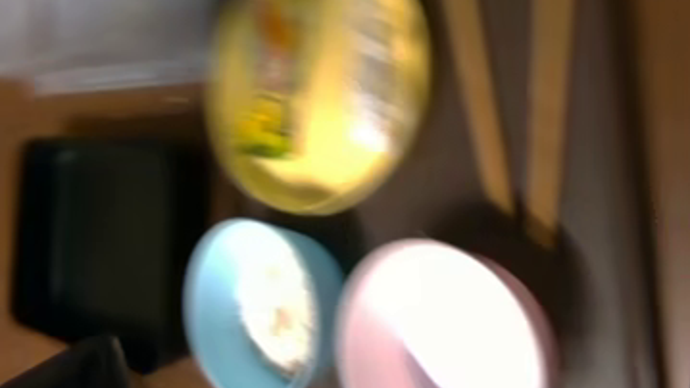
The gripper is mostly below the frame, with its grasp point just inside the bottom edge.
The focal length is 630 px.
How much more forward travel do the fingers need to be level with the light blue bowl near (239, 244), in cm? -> The light blue bowl near (239, 244) is 29.0 cm ahead.
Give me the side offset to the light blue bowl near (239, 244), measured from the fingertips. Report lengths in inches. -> That's 4.3 in to the left.
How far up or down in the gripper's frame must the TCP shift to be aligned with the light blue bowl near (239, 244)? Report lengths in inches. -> In the gripper frame, the vertical correction needed to align with the light blue bowl near (239, 244) is 6.3 in down.
